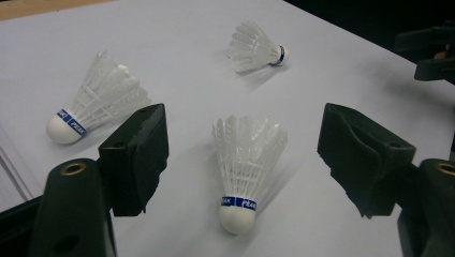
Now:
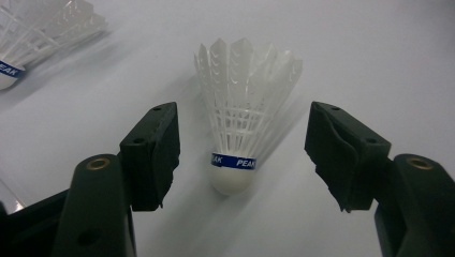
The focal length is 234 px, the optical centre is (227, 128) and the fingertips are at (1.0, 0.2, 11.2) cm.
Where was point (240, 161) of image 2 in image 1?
[245, 201]
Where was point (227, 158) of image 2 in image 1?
[234, 199]
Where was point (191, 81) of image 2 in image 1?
[206, 147]
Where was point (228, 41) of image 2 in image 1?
[237, 116]
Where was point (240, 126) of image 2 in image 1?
[245, 175]
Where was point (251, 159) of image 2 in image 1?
[253, 201]
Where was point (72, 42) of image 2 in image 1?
[123, 115]
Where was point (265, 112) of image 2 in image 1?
[263, 165]
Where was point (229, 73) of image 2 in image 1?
[238, 136]
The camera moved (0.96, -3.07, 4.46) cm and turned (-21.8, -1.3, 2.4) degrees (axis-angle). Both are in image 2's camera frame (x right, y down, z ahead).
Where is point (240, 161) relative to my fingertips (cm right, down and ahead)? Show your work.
Same point in image 1: (245, 201)
Lens distortion: small
Corrected for the turn = (245, 201) rotated by (21.8, 1.3, -2.4) degrees = (251, 109)
Disparity in y = 109 - 161 = -52 px
Pixels from centre = 109 - 128 = -19 px
Depth = (focal length * move down - pixels from centre * move ahead) / disparity = (234 * (-3.07) - (-19) * 4.46) / (-52) = (-718.38 - (-84.74)) / (-52) = -633.64 / (-52) = 12.2 cm
Right of the camera = (x - centre x) * depth / focal length = (240 - 227) * 12.2 / 234 = 0.7 cm
Down from the camera = (y - centre y) * depth / focal length = (161 - 128) * 12.2 / 234 = 1.7 cm
Offset = (right, down, depth) - fingertips = (0.7, 1.7, 12.2) - (1.0, 0.2, 11.2) = (-0.3, 1.5, 1.0) cm
Would closing now pinch that exact spot? maybe
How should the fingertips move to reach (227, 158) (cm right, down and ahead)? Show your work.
Same point in image 1: (234, 199)
Lens distortion: small
Corrected for the turn = (234, 199) rotated by (21.8, 1.3, -2.4) degrees = (240, 107)
Disparity in y = 107 - 158 = -51 px
Pixels from centre = 107 - 128 = -21 px
Depth = (focal length * move down - pixels from centre * move ahead) / disparity = (234 * (-3.07) - (-21) * 4.46) / (-51) = (-718.38 - (-93.66)) / (-51) = -624.72 / (-51) = 12.2 cm
Right of the camera = (x - centre x) * depth / focal length = (227 - 227) * 12.2 / 234 = 0.0 cm
Down from the camera = (y - centre y) * depth / focal length = (158 - 128) * 12.2 / 234 = 1.6 cm
Offset = (right, down, depth) - fingertips = (0.0, 1.6, 12.2) - (1.0, 0.2, 11.2) = (-1.0, 1.4, 1.0) cm
Would closing now pinch that exact spot? maybe
